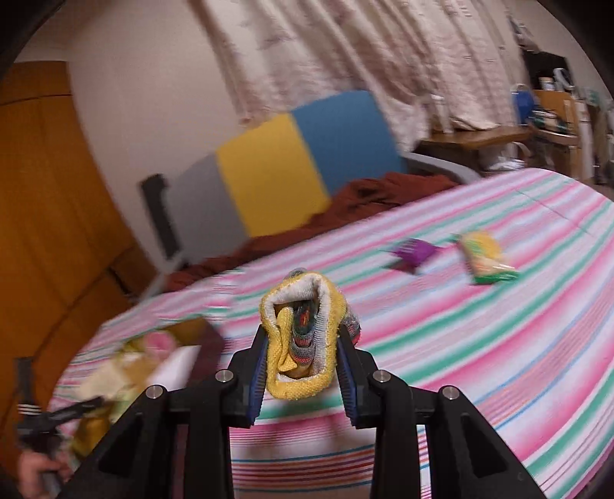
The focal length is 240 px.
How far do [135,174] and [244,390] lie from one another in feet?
5.29

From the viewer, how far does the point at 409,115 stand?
91.5 centimetres

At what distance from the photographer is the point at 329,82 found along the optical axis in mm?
907

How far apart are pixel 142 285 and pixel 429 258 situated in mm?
1557

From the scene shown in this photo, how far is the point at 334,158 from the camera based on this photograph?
889mm

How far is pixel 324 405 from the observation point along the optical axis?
7.38 inches

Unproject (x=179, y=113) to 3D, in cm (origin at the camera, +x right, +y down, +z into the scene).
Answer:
(-68.1, -86.9, 98.3)

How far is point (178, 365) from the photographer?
0.23m

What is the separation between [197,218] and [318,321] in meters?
1.09

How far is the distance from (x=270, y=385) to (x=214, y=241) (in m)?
1.05

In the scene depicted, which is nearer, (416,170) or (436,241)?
(436,241)

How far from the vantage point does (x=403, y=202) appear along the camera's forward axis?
0.59m

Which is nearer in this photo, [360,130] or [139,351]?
[139,351]

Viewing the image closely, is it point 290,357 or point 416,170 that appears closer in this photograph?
point 290,357

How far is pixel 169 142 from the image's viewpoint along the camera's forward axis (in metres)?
1.06

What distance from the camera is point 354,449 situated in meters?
0.14

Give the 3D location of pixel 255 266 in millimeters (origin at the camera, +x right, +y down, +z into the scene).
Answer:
(-100, -3, 503)

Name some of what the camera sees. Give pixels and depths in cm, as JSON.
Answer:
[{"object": "purple packet", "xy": [414, 251], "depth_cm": 28.0}, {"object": "rolled yellow cloth", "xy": [303, 338], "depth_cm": 10.0}, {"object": "striped bedspread", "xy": [460, 346], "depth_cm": 17.3}, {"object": "yellow-green snack packet", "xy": [485, 259], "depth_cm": 21.8}]
